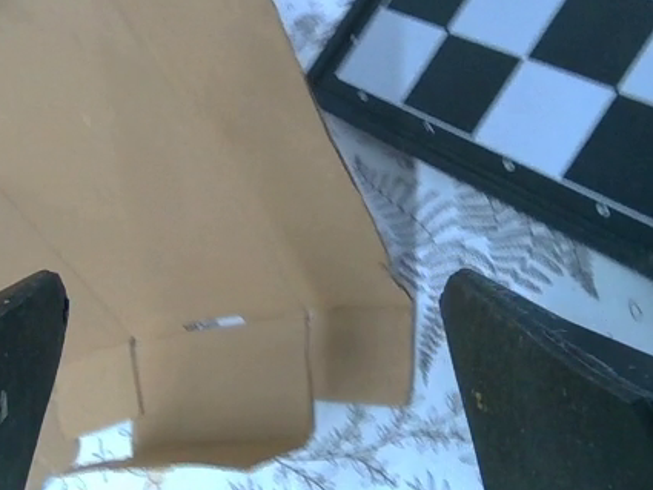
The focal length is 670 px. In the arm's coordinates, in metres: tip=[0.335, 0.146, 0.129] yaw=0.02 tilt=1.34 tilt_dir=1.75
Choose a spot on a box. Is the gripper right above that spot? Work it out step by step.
Box: at (22, 108)
Where the gripper would land: (425, 359)
Error right in the picture ≈ -0.093 m
Error up in the picture ≈ 0.078 m
Picture right, in the arm's axes = (cos(yaw), sin(yaw)) = (cos(0.02), sin(0.02)) = (1.000, 0.020)
Picture up, in the arm's axes = (-sin(yaw), cos(yaw)) = (-0.020, 1.000)
Move = error right × picture right + error up × picture up = -0.093 × (1.000, 0.020) + 0.078 × (-0.020, 1.000) = (-0.095, 0.076) m
Target = tip + move = (0.335, 0.146) + (-0.095, 0.076) = (0.240, 0.222) m
Distance to move = √((-0.095)² + 0.076²) = 0.122 m
Lined up (within 0.02 m)? 0.122 ≥ 0.02, so no
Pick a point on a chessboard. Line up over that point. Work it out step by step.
Chessboard: at (615, 43)
Where the gripper would land: (425, 359)
Error right in the picture ≈ 0.080 m
Error up in the picture ≈ 0.100 m
Picture right, in the arm's axes = (cos(yaw), sin(yaw)) = (cos(0.02), sin(0.02)) = (1.000, 0.020)
Picture up, in the arm's axes = (-sin(yaw), cos(yaw)) = (-0.020, 1.000)
Move = error right × picture right + error up × picture up = 0.080 × (1.000, 0.020) + 0.100 × (-0.020, 1.000) = (0.078, 0.102) m
Target = tip + move = (0.335, 0.146) + (0.078, 0.102) = (0.413, 0.248) m
Distance to move = √(0.078² + 0.102²) = 0.128 m
Lined up before moving (within 0.02 m)? 0.128 ≥ 0.02, so no
